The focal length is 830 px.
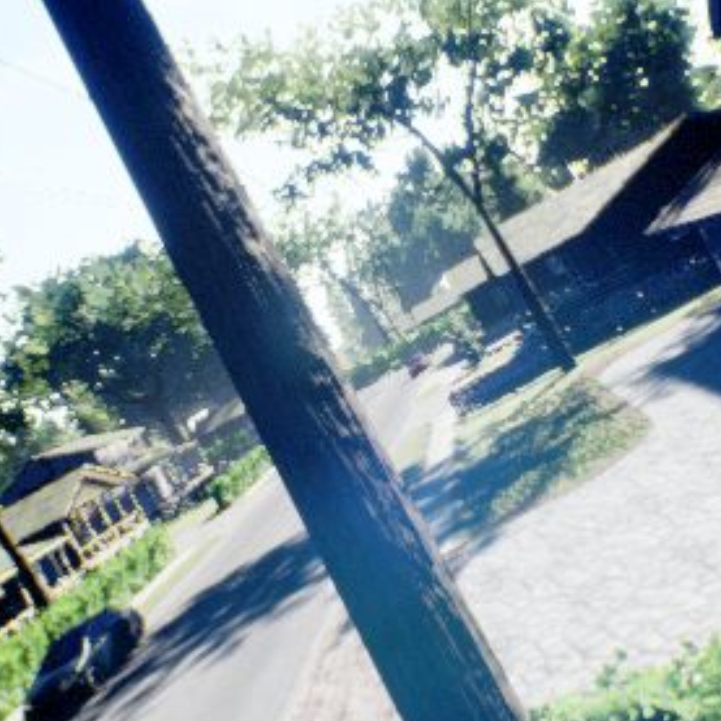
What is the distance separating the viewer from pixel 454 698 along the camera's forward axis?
3.72 metres

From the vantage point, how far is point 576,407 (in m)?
24.9

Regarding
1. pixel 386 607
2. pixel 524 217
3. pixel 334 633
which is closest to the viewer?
pixel 386 607

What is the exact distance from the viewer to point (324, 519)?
12.4 feet

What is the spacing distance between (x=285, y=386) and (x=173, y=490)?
7463cm

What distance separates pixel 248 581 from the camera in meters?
26.5

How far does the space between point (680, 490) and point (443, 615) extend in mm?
11440

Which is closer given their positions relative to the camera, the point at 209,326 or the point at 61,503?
the point at 209,326

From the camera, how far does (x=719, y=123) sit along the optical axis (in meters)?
36.8

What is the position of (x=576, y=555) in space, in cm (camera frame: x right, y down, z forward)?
(363, 326, 1376)

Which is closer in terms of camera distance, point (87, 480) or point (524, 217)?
point (524, 217)

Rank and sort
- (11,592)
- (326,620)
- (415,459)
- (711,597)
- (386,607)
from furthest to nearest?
1. (11,592)
2. (415,459)
3. (326,620)
4. (711,597)
5. (386,607)

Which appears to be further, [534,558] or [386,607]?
[534,558]

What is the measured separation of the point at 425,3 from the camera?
1326 inches

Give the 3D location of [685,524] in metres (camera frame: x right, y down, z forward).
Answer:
(5.01, 2.51, 12.55)

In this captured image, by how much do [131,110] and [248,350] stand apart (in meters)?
1.24

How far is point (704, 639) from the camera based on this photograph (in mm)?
9326

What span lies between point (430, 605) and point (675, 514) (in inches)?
417

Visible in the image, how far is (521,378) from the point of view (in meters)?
37.0

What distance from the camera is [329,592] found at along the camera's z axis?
20.0 metres

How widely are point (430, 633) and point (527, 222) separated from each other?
39.7 m

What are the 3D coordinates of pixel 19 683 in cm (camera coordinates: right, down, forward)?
(-1075, 1024, 2704)

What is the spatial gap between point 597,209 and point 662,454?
79.9 feet
